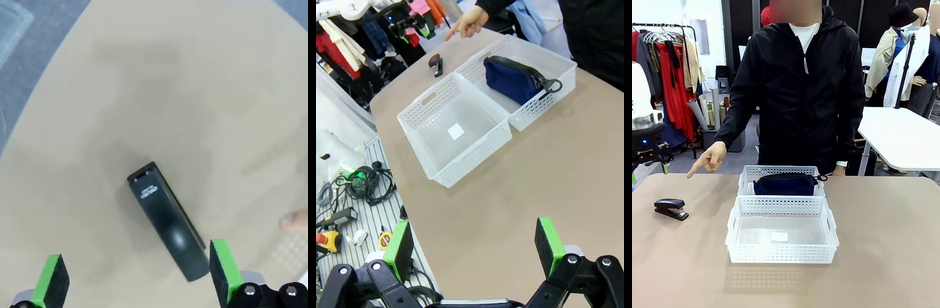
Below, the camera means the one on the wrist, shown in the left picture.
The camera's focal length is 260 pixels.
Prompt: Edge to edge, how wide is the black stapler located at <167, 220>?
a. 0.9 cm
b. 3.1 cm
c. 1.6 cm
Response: b

